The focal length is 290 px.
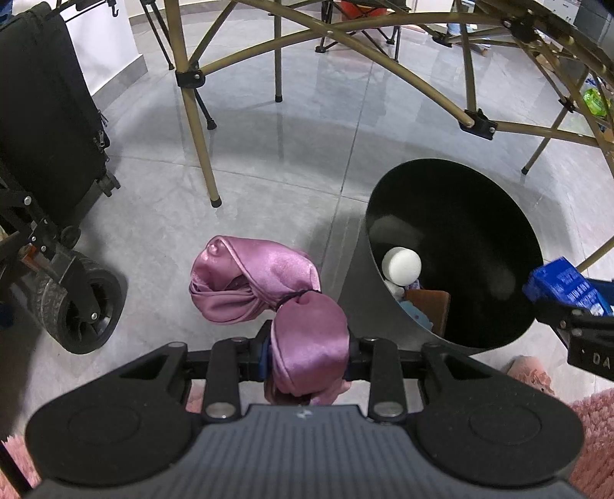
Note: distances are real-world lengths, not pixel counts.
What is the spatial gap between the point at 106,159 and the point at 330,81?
2.448ft

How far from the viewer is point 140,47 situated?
114.9 cm

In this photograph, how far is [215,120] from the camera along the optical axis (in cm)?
73.9

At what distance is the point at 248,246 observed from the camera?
156 mm

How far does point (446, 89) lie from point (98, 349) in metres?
1.389

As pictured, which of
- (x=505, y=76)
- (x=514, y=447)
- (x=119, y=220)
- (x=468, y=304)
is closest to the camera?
(x=514, y=447)

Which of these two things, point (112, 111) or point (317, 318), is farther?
point (112, 111)

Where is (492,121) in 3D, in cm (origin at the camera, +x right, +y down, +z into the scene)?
(23.9, -17.3, 27.9)

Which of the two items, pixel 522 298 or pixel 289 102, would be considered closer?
pixel 522 298

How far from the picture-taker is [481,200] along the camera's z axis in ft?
1.028

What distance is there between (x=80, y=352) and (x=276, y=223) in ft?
1.512

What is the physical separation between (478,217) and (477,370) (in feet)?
1.083

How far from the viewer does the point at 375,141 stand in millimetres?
710

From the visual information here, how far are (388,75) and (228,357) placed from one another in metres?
1.155

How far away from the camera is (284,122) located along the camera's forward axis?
2.406 feet

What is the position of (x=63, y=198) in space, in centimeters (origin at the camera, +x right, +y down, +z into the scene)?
(-53.7, -13.1, 45.8)

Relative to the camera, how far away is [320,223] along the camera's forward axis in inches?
22.86

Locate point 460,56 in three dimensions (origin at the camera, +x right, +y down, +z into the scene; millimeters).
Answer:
(895, -1161, 1172)

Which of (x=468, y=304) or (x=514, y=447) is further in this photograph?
(x=468, y=304)

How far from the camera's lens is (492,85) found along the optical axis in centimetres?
102.2

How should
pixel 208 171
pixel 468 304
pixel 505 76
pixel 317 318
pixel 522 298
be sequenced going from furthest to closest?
pixel 505 76 → pixel 208 171 → pixel 468 304 → pixel 522 298 → pixel 317 318

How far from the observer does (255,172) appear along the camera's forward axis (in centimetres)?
64.2

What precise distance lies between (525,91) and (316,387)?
1.898 m
